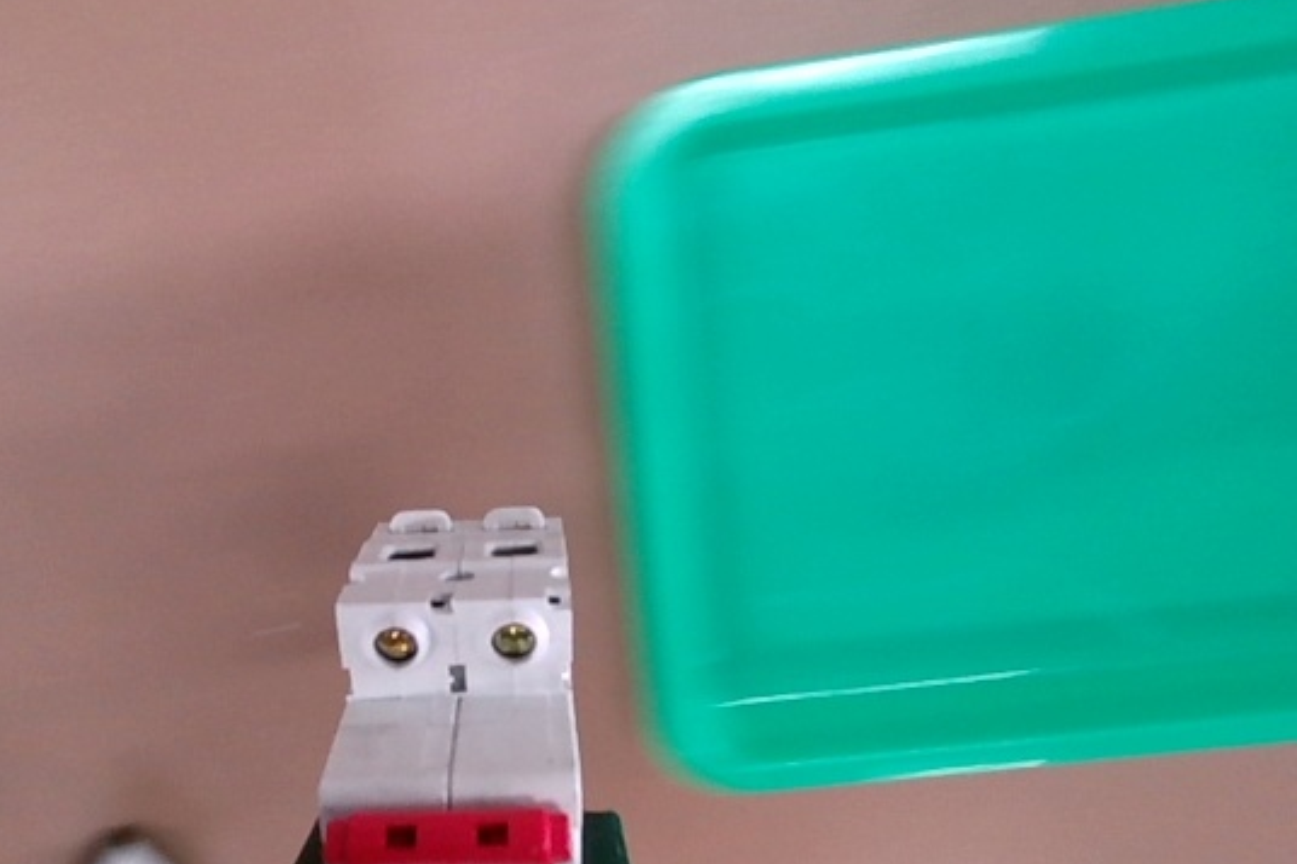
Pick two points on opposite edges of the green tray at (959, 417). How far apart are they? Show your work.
Actual size ≈ 26.2 cm
Edges: (936, 44), (1005, 767)
Size in pixels = √((1005 - 936)² + (767 - 44)²) = 726 px
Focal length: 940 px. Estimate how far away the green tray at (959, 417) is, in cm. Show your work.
Depth = focal length × actual size / size in pixels = 940 × 26.2 / 726 = 33.9 cm
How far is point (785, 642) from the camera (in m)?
0.38
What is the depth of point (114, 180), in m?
0.32
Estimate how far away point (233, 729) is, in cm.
40.0
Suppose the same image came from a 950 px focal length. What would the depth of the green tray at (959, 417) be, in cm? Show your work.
Depth = focal length × actual size / size in pixels = 950 × 26.2 / 726 = 34.3 cm
